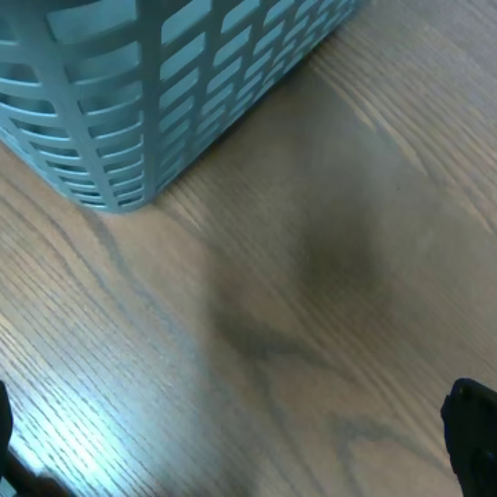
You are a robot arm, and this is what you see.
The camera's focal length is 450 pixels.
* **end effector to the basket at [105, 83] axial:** 4.2 in
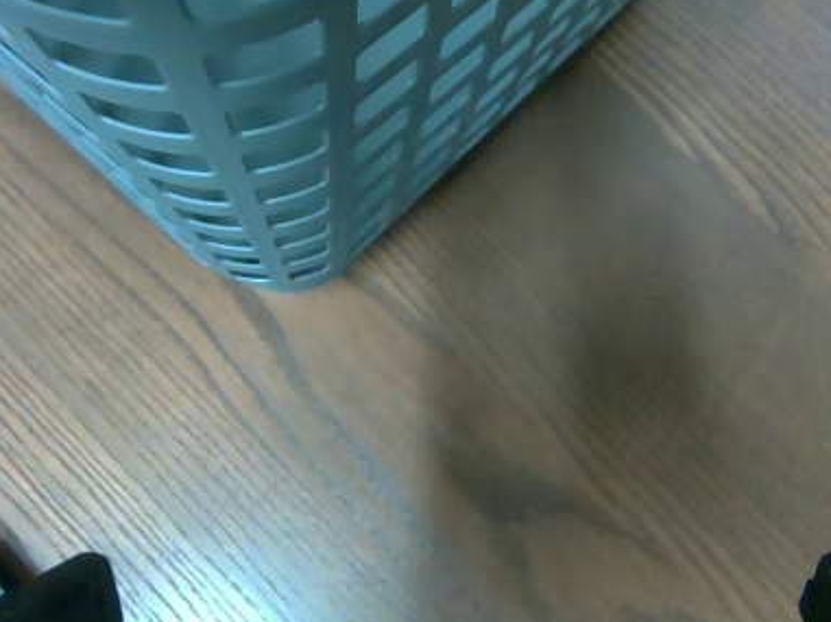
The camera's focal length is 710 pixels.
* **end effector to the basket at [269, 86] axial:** 4.2 in
